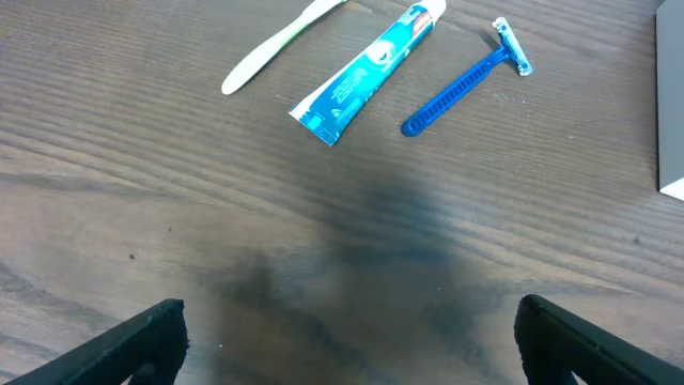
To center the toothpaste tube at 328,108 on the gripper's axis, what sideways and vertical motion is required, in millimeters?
left by 9 mm, up by 26 mm
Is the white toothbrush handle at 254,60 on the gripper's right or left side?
left
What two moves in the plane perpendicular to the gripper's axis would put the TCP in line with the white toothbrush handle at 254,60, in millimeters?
left by 57 mm, up by 51 mm
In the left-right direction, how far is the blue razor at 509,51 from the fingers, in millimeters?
right by 116 mm
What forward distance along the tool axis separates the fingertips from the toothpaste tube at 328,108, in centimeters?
13.8 cm
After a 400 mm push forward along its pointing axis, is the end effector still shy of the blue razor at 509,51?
no
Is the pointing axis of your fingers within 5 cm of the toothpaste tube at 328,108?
yes
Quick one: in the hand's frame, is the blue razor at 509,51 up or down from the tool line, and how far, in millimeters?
up by 55 mm
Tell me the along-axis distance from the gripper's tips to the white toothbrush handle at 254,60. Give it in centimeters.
16.7 cm
